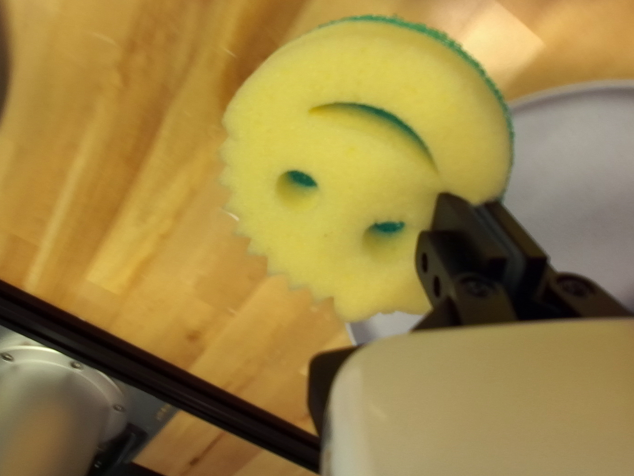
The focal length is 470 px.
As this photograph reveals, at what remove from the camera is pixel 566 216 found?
284 mm

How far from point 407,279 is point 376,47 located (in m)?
0.079

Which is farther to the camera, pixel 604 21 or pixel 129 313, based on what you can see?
pixel 129 313

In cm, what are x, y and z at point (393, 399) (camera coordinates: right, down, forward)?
(1.1, 2.3, 6.9)

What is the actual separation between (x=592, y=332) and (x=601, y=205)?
0.762ft

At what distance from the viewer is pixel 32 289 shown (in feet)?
1.068

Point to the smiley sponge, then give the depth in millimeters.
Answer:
(351, 212), 156 millimeters

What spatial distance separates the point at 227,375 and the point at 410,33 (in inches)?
12.29

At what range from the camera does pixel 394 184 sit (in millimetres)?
148

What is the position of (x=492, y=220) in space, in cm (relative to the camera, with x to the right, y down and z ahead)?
(4.9, -0.5, 13.7)

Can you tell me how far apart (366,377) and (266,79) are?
3.69 inches

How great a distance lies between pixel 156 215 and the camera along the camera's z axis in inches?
11.37

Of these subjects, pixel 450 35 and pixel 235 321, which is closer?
pixel 450 35

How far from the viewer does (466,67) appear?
0.130m

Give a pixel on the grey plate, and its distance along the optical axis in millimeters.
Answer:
[606,176], 269 millimeters

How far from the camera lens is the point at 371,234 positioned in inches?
6.53

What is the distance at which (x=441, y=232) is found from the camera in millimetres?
146

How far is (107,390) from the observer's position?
365mm

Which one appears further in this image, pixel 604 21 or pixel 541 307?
pixel 604 21
